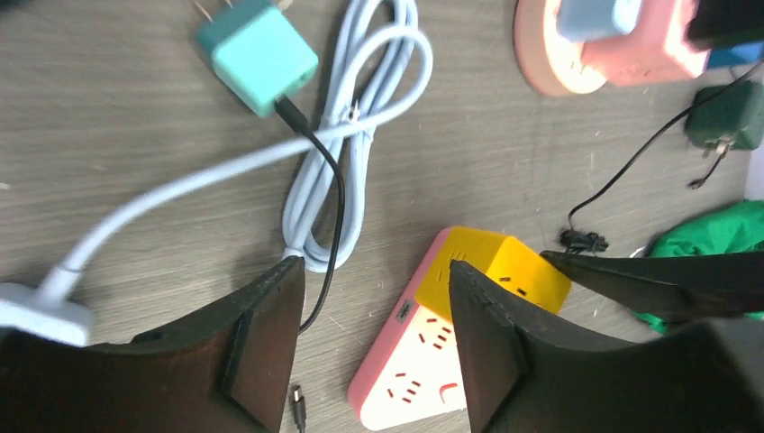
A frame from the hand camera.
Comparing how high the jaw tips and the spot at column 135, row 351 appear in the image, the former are higher.
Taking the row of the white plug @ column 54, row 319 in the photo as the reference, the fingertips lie above it.
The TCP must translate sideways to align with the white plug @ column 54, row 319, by 5.4 inches left.
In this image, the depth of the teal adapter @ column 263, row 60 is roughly 7.3 inches.
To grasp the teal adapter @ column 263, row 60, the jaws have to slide left.
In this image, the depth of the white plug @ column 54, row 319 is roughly 6.5 inches.
